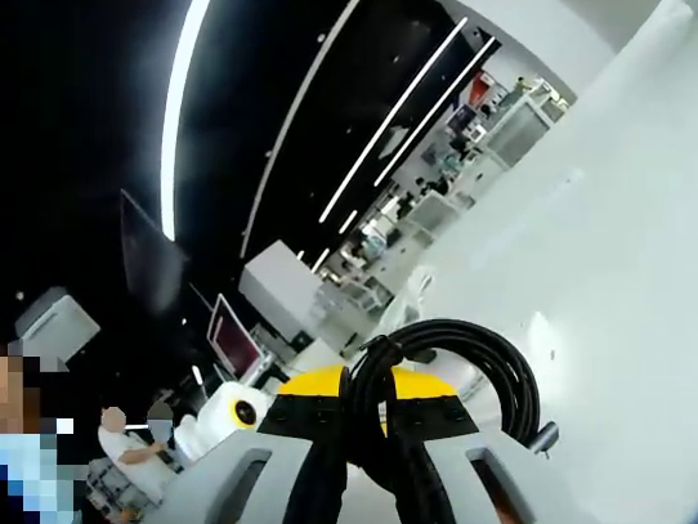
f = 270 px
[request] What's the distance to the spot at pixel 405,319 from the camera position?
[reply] The spot at pixel 405,319 is at a depth of 638 mm.
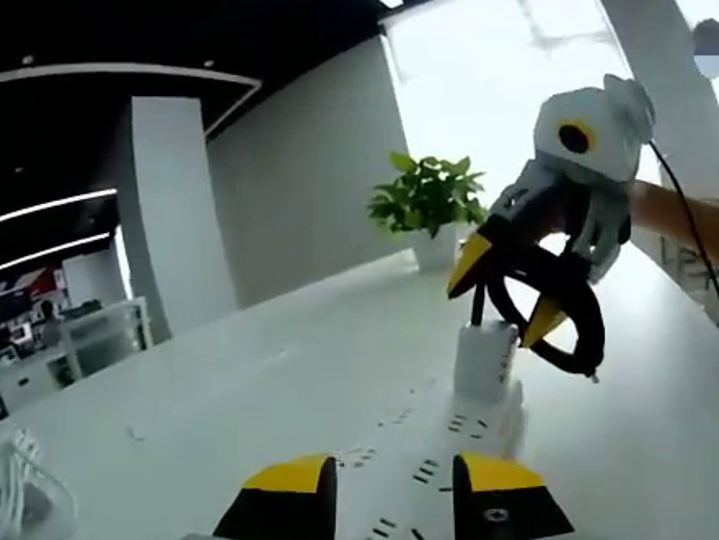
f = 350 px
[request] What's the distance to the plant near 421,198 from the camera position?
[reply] The plant near 421,198 is at a depth of 947 mm.
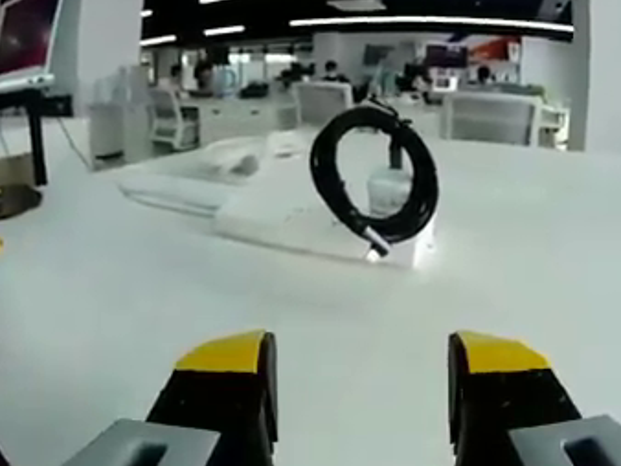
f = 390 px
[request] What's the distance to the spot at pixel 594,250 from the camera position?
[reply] The spot at pixel 594,250 is at a depth of 359 mm.
